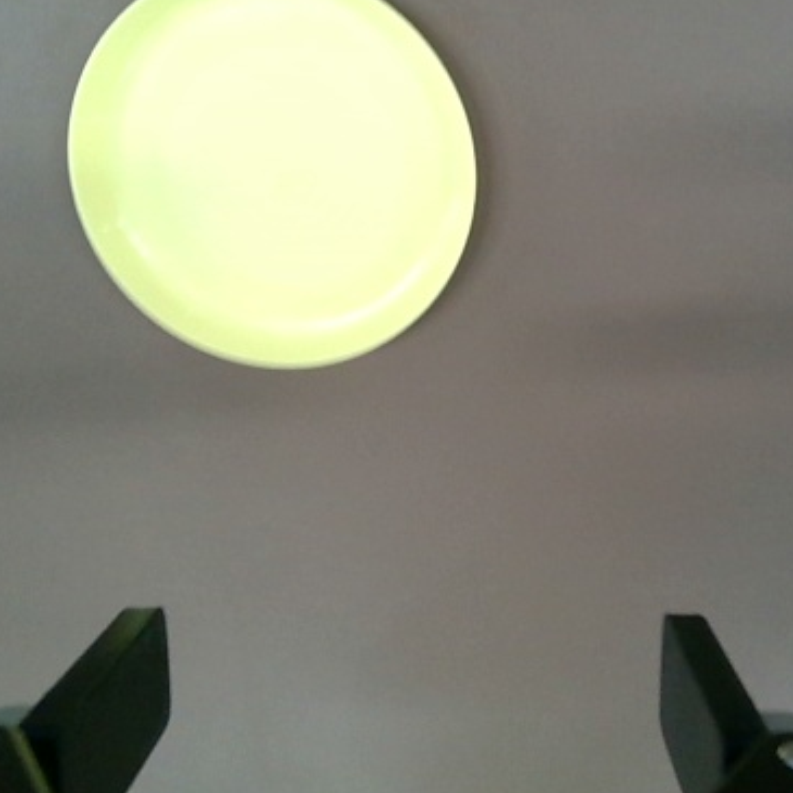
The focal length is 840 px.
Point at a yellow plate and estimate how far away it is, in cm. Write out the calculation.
Location: (272, 142)
Opposite edges: (70, 162), (472, 162)
Size in the image = 472 − 70 = 402 px
True size ≈ 18.4 cm
Distance = focal length × true size ÷ size in the image = 840 × 18.4 ÷ 402 = 38.4 cm
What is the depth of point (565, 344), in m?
0.43
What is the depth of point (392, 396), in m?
0.44
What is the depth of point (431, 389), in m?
0.44
